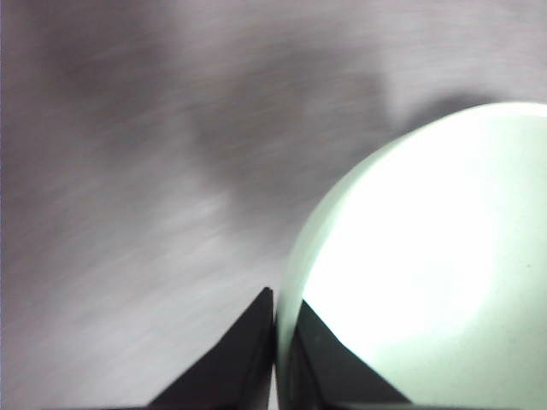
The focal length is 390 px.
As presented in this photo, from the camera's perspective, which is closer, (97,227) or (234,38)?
(97,227)

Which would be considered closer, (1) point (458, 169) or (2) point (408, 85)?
(1) point (458, 169)

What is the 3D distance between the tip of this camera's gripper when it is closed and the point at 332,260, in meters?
0.027

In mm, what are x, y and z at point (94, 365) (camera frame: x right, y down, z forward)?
(-98, 85, 207)

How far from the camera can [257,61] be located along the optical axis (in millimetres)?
235

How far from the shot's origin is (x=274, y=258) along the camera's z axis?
239 mm

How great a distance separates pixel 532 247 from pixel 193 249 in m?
0.166

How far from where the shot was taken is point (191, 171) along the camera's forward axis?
22.2cm

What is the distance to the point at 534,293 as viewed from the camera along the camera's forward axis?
0.537ft

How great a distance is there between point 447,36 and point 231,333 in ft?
0.927

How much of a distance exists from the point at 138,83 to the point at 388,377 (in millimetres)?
189

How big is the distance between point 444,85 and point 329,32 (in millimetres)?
97

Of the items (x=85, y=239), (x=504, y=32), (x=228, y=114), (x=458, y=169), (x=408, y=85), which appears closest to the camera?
(x=458, y=169)

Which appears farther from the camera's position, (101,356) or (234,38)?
(234,38)

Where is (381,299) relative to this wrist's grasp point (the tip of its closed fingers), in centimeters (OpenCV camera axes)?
(4.0, 0.8, 3.4)

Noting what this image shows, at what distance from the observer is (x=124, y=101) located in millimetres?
210

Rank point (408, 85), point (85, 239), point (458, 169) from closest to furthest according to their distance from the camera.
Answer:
point (458, 169) < point (85, 239) < point (408, 85)

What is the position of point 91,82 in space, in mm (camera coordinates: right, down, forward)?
(-98, -65, 204)

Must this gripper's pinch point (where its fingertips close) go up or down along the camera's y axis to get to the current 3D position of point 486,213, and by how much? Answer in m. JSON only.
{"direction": "up", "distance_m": 0.026}

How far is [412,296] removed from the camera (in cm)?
16.3

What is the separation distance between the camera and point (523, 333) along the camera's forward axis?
16.3 cm

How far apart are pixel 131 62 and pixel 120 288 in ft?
0.400

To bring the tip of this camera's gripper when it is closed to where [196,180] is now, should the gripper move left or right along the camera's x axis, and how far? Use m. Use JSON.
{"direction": "left", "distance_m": 0.049}

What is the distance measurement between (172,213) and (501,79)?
0.270 meters

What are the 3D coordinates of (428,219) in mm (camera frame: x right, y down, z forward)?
(60, 5, 158)

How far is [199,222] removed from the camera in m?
0.224

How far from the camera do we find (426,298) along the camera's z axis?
165 mm
